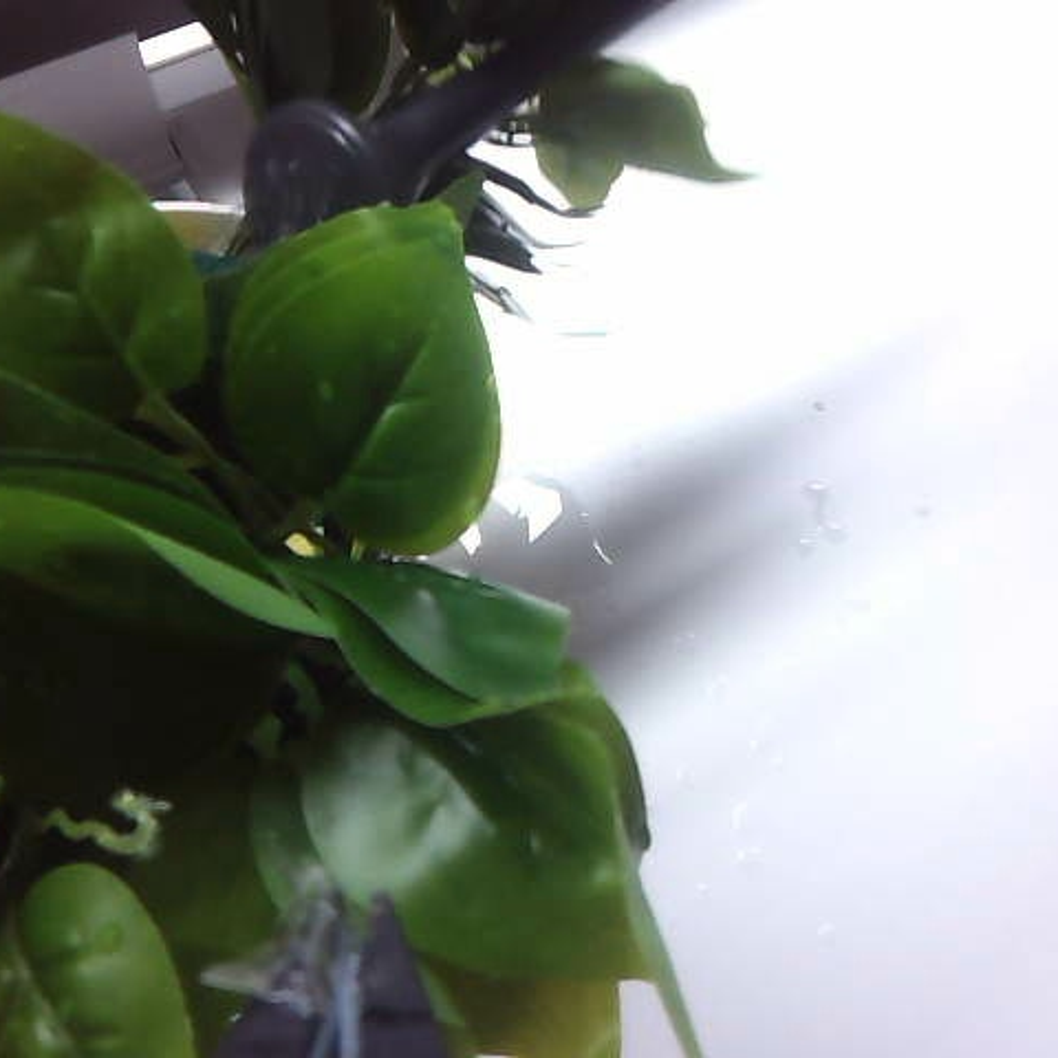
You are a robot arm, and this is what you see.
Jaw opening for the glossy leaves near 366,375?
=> 4.2 cm
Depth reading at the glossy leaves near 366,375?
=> 15.0 cm
